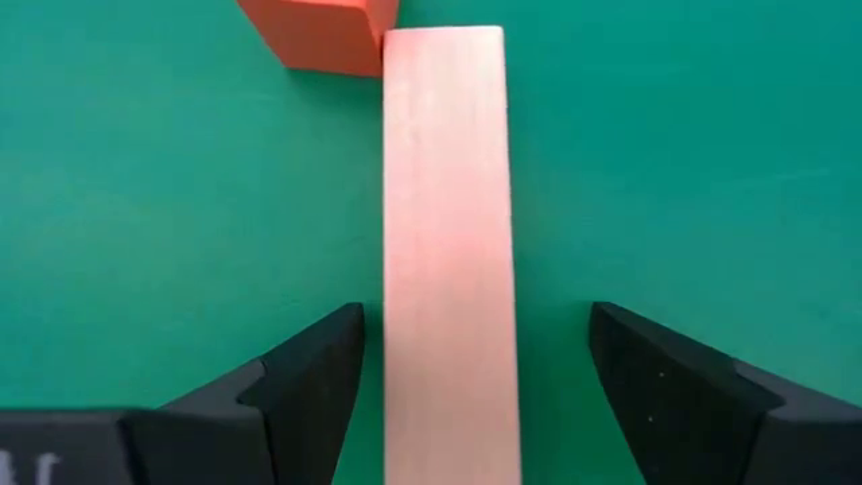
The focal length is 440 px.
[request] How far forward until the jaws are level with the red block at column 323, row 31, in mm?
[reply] 15 millimeters
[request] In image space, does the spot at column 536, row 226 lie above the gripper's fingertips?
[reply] Yes
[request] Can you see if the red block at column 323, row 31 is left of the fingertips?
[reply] Yes
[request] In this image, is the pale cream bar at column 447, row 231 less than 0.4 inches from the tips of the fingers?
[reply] No
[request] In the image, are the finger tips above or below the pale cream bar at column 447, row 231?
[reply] Below
